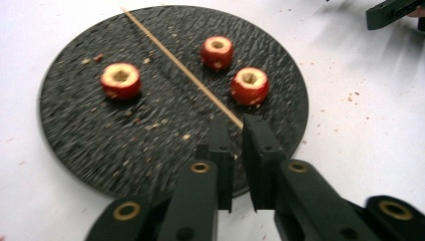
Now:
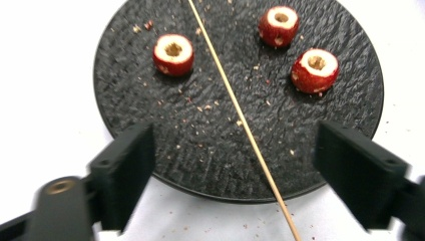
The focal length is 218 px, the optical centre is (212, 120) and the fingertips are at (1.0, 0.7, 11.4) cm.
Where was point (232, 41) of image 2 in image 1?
[177, 68]
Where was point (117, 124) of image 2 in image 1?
[62, 146]
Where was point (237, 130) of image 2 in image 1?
[184, 143]
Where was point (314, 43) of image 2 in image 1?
[249, 65]
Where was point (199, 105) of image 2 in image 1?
[148, 125]
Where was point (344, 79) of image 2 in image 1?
[276, 92]
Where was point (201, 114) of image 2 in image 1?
[149, 133]
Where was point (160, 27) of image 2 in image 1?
[110, 59]
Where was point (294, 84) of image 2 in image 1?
[234, 99]
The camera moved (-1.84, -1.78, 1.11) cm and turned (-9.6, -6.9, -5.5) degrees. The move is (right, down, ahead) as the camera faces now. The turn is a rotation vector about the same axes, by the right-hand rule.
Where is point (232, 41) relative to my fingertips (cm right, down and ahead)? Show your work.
Same point in image 1: (177, 68)
Lens distortion: small
With the camera's turn undone = (177, 68) rotated by (9.6, 6.9, 5.5) degrees = (210, 26)
Shift in x = 210 - 232 = -22 px
Pixels from centre = 210 - 212 = -2 px
Depth = (focal length * move right - pixels from centre * move ahead) / shift = (218 * (-1.84) - (-2) * 1.11) / (-22) = (-401.12 - (-2.22)) / (-22) = -398.9 / (-22) = 18.1 cm
Right of the camera = (x - centre x) * depth / focal length = (232 - 212) * 18.1 / 218 = 1.7 cm
Down from the camera = (y - centre y) * depth / focal length = (41 - 120) * 18.1 / 218 = -6.6 cm
From the fingertips = (right, down, depth) - fingertips = (1.7, -6.6, 18.1) - (1.0, 0.7, 11.4) = (0.7, -7.3, 6.7) cm
Would the fingertips close on that exact spot? no
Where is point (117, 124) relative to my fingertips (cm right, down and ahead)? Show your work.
Same point in image 1: (62, 146)
Lens distortion: small
With the camera's turn undone = (62, 146) rotated by (9.6, 6.9, 5.5) degrees = (98, 97)
Shift in y = 97 - 124 = -27 px
Pixels from centre = 97 - 120 = -23 px
Depth = (focal length * move down - pixels from centre * move ahead) / shift = (218 * (-1.78) - (-23) * 1.11) / (-27) = (-388.04 - (-25.53)) / (-27) = -362.51 / (-27) = 13.4 cm
Right of the camera = (x - centre x) * depth / focal length = (117 - 212) * 13.4 / 218 = -5.8 cm
Down from the camera = (y - centre y) * depth / focal length = (124 - 120) * 13.4 / 218 = 0.2 cm
From the fingertips = (right, down, depth) - fingertips = (-5.8, 0.2, 13.4) - (1.0, 0.7, 11.4) = (-6.8, -0.5, 2.0) cm
Would the fingertips close on that exact spot? no
